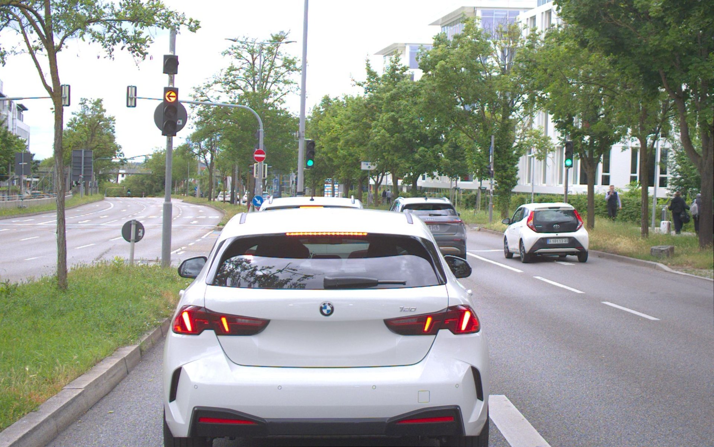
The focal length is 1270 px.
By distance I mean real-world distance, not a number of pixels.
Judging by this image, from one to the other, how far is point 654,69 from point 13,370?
26.4 m

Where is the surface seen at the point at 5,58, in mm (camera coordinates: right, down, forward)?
(-4687, -2144, 17123)

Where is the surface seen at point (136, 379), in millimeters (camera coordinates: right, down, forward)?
(-1867, 1367, 10917)

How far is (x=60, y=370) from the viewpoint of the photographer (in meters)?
9.89

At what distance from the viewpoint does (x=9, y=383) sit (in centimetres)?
888

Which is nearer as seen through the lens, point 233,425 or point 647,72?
point 233,425

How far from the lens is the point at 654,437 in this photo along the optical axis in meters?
8.44

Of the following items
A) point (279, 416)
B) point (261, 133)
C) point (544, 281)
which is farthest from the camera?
point (261, 133)

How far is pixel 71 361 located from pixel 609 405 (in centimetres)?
424

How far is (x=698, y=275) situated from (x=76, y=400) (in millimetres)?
19008

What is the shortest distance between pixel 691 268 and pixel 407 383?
22.6 meters

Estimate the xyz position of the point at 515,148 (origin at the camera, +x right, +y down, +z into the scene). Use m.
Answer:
(8.26, -3.60, 65.21)

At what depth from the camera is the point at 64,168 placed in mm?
15712

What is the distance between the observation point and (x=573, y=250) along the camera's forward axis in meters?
30.0

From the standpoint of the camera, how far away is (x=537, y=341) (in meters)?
14.1

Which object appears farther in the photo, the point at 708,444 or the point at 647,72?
the point at 647,72

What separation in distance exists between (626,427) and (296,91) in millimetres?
71392

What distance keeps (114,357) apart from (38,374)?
5.21 feet

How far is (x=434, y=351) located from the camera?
21.4ft

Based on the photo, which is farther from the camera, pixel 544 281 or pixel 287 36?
pixel 287 36

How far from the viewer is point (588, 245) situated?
30094mm

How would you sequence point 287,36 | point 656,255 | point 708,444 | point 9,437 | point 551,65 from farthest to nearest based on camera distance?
point 287,36 → point 551,65 → point 656,255 → point 708,444 → point 9,437

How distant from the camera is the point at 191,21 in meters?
16.1
